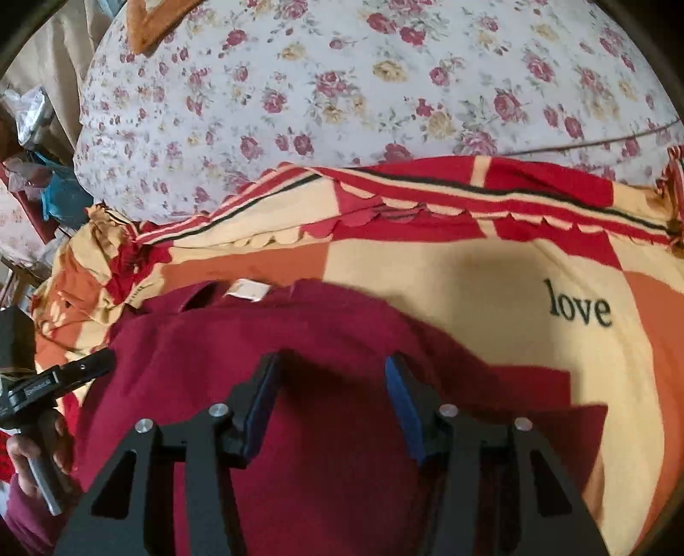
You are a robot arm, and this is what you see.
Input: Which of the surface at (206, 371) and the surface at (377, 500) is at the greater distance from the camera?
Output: Ranking the surface at (206, 371) and the surface at (377, 500) by depth, the farther comes out as the surface at (206, 371).
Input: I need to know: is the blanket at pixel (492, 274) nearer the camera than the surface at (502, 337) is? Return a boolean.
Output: False
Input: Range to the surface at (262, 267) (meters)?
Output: The surface at (262, 267) has a depth from the camera of 0.238 m.
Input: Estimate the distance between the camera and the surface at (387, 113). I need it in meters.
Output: The surface at (387, 113) has a depth from the camera of 0.180 m.
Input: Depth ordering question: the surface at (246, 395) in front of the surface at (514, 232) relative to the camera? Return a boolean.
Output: True
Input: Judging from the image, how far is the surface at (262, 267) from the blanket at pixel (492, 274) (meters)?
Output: The 3D distance between the surface at (262, 267) and the blanket at pixel (492, 274) comes to 0.192 m.
